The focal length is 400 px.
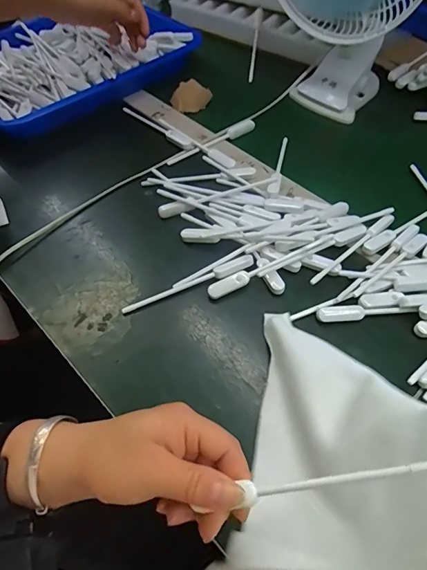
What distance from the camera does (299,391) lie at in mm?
331

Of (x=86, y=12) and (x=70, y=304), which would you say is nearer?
(x=70, y=304)

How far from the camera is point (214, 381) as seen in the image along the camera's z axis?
0.36 meters

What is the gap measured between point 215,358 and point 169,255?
0.13 m

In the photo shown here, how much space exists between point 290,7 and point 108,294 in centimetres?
44.5

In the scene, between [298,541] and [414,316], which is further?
[414,316]

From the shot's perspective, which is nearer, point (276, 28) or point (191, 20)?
point (276, 28)

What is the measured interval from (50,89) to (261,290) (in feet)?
1.43

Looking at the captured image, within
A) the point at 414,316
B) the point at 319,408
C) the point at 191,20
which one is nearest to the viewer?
the point at 319,408

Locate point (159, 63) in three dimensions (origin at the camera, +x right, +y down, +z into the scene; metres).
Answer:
(-0.082, -0.337, 0.615)

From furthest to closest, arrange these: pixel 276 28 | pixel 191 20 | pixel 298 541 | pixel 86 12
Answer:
pixel 191 20, pixel 276 28, pixel 86 12, pixel 298 541

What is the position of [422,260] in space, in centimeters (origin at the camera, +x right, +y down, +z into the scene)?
(21.9, -2.6, 42.2)

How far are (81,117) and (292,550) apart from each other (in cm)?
58.8

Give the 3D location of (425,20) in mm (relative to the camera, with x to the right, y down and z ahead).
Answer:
(343, -426, 650)

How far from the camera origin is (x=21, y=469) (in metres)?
0.26

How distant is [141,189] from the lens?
50.3cm

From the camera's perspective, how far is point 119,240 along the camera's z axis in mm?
456

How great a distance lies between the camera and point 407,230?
443mm

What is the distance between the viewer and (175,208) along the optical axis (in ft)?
1.52

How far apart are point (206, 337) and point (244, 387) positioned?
0.194 feet

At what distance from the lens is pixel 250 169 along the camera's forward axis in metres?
0.51

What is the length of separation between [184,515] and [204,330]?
0.17 metres

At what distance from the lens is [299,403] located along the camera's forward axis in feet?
1.07
